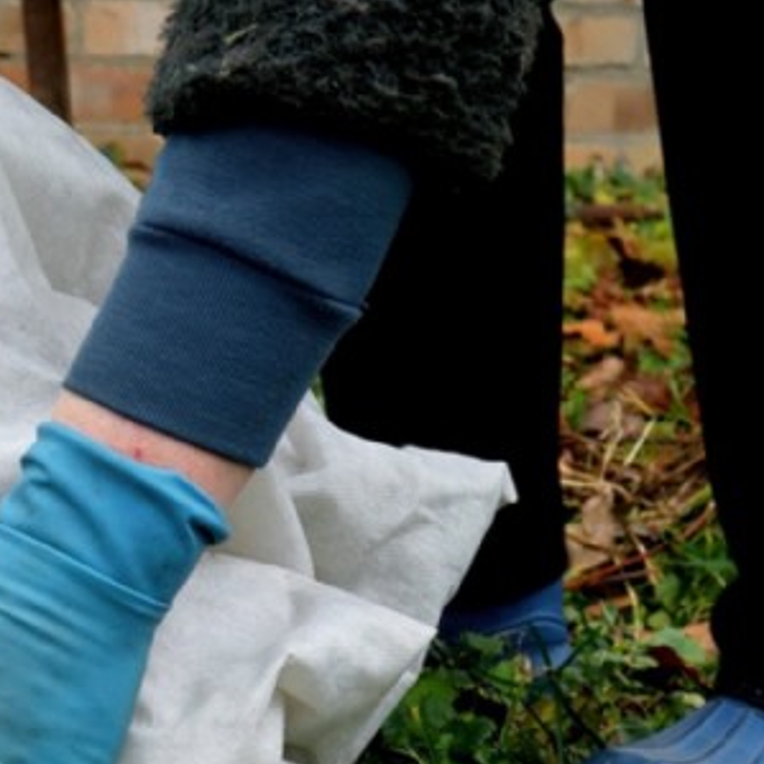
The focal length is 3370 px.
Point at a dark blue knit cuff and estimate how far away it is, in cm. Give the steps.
Position in the image: (238, 282)
Edges: (141, 422), (341, 139)
Size in the image = √((341 − 141)² + (422 − 139)²) = 347 px
Real size ≈ 14.7 cm
Distance = focal length × real size / size in the image = 3370 × 14.7 / 347 = 142.8 cm
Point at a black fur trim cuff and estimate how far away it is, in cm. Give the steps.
Position in the image: (348, 39)
Edges: (175, 8), (522, 75)
Size in the image = √((522 − 175)² + (75 − 8)²) = 353 px
Real size ≈ 14.8 cm
Distance = focal length × real size / size in the image = 3370 × 14.8 / 353 = 141.3 cm
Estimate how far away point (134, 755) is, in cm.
146.3
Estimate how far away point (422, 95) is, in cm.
140.3
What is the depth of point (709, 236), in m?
1.712
